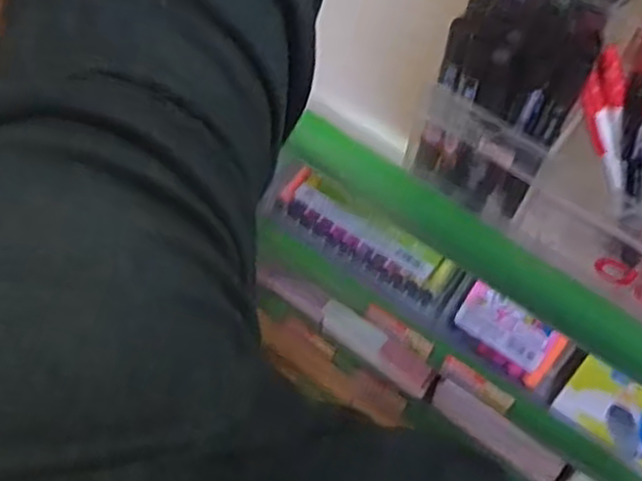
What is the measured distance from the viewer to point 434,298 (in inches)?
25.97

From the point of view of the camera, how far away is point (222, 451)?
0.223 meters

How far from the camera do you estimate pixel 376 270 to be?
676 millimetres

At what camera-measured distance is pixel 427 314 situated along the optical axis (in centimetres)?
66.1

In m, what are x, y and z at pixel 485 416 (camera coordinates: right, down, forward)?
(0.177, 0.190, 0.787)

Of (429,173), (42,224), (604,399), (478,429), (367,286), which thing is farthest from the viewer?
(478,429)

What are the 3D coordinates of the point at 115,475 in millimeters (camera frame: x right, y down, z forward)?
(-53, 60, 189)

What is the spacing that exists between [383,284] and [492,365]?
121 mm

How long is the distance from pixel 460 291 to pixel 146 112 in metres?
0.464

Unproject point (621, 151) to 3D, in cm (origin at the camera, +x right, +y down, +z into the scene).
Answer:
(16.5, -4.9, 40.2)

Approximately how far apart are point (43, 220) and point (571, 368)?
51.6 cm

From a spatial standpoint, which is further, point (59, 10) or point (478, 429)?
point (478, 429)

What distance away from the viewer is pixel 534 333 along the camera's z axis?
0.615 metres

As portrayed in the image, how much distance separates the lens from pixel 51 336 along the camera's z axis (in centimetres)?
19.1

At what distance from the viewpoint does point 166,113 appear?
223 millimetres

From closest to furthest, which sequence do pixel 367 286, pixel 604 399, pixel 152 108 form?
pixel 152 108, pixel 604 399, pixel 367 286

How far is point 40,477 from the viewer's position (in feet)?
0.584

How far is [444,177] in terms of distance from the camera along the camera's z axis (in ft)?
1.534

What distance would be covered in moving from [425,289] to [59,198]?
492 mm

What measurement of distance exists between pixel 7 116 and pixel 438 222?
36.6cm

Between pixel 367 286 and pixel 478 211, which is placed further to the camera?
pixel 367 286

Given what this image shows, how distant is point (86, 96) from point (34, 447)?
0.101 meters

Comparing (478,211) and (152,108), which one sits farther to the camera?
(478,211)
